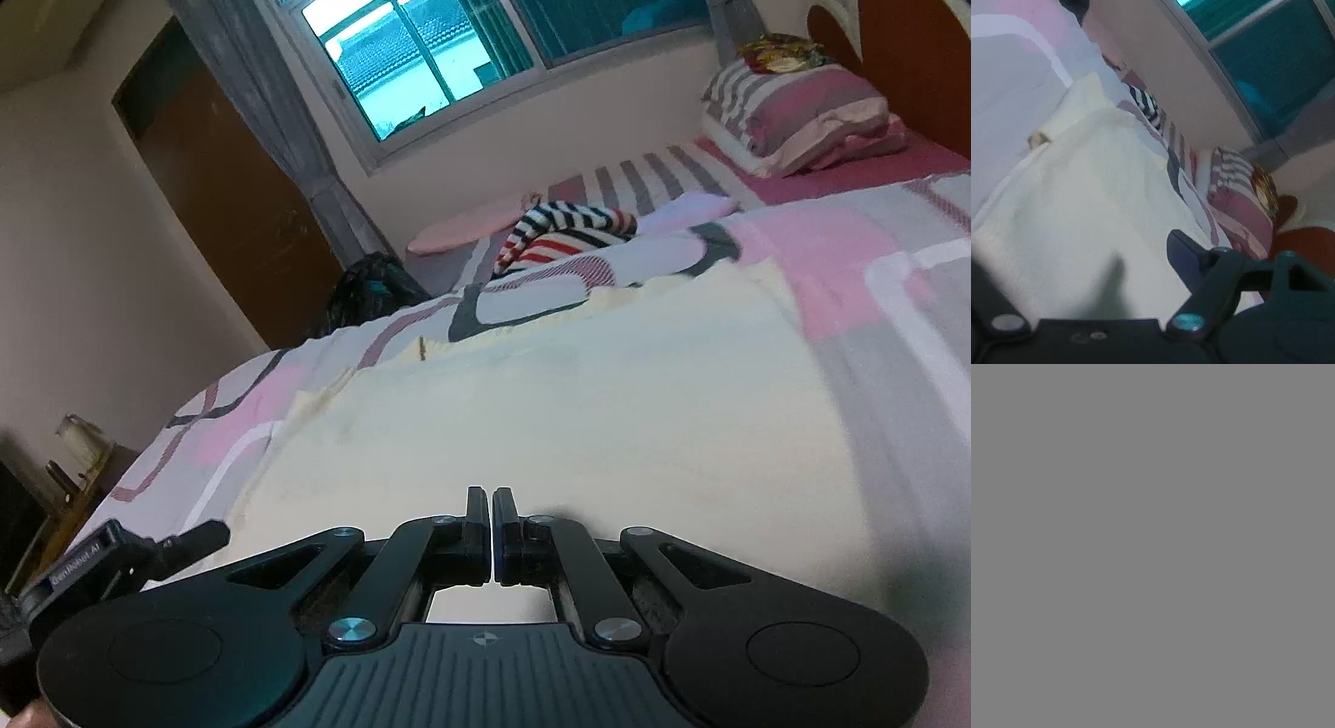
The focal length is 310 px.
Give the 3D distance separating the spot at pixel column 1036, row 56 and the cream cloth located at column 1074, row 180.

0.134 metres.

Find the distance between the spot at pixel column 1050, row 145 and the striped pillow located at column 1239, row 188.

1.422 metres.

By what amount is the striped pillow located at column 1239, row 188 deeper than the spot at pixel column 1185, row 328?

1.445 metres.

From where this photo was taken, how far away is the spot at pixel column 1053, row 154?

0.172 metres.

Depth-wise, which is further back, the cream cloth located at column 1074, row 180 or the spot at pixel column 1146, row 37?

The spot at pixel column 1146, row 37.

